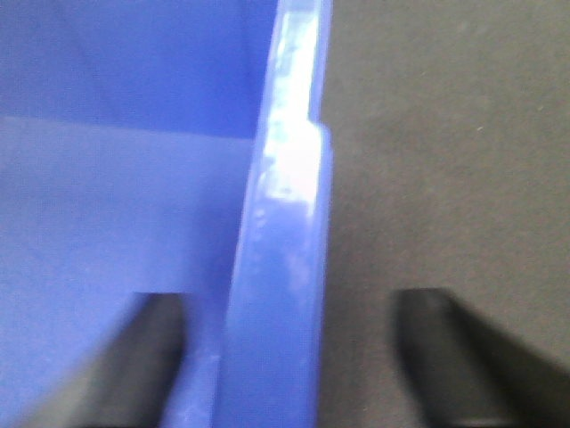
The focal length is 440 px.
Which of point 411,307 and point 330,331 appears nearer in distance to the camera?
point 411,307

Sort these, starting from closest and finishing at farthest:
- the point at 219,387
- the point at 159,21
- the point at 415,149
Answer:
the point at 219,387, the point at 159,21, the point at 415,149

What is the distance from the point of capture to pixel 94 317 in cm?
27.2

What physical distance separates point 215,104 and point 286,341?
20.7 cm

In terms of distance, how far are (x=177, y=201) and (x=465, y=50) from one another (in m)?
0.318

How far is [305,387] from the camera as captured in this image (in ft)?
0.309

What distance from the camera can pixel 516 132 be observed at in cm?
38.3

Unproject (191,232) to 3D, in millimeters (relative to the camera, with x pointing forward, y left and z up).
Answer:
(293, 61, -22)

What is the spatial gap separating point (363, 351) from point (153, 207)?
17.1 centimetres

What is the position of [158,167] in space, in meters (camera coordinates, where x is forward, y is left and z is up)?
(0.305, 0.086, 0.022)

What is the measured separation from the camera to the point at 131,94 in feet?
0.936

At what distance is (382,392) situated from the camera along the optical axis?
0.930 ft

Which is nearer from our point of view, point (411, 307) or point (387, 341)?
point (411, 307)

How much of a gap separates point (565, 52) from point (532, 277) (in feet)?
0.817

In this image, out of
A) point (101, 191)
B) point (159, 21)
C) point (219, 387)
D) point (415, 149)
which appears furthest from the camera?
point (415, 149)

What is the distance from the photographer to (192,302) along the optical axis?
0.278 meters

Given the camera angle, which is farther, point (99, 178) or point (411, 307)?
point (99, 178)

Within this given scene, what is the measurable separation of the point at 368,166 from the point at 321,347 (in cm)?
15.2

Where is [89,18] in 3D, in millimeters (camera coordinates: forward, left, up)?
(231, 101, 94)

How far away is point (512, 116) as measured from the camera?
1.287ft

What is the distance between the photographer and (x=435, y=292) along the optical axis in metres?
0.104

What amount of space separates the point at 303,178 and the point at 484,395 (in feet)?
0.215

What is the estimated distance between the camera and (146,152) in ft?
1.029
